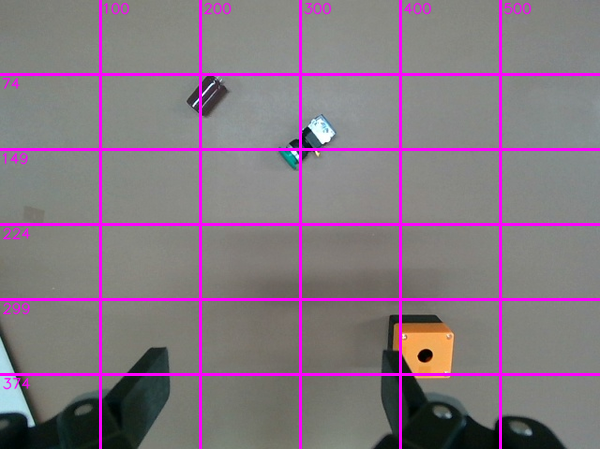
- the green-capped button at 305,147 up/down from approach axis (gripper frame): 12.9 cm up.
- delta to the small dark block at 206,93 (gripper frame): 11.5 cm left, then 20.1 cm up, then 35.2 cm forward.
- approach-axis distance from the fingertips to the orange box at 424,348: 33.2 cm.
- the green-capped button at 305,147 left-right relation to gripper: Right.
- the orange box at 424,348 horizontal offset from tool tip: 18.7 cm right.
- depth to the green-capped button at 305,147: 50.3 cm.
